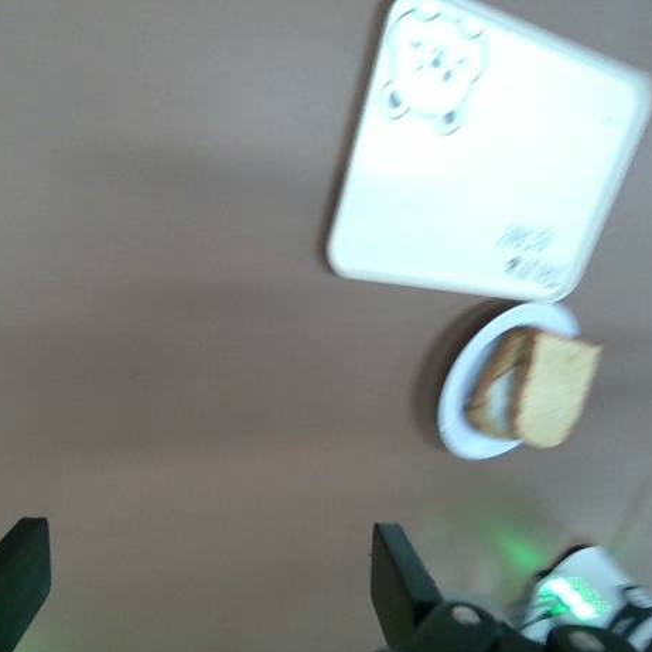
camera-to-pale round plate seen at (x=463, y=439) distance: 712 mm.
estimated width of the bread seen at (x=529, y=396): 134 mm.
the bread seen at (x=529, y=396) to the pale round plate seen at (x=463, y=439) dist: 100 mm.
the bread seen at (x=529, y=396) depth: 658 mm.
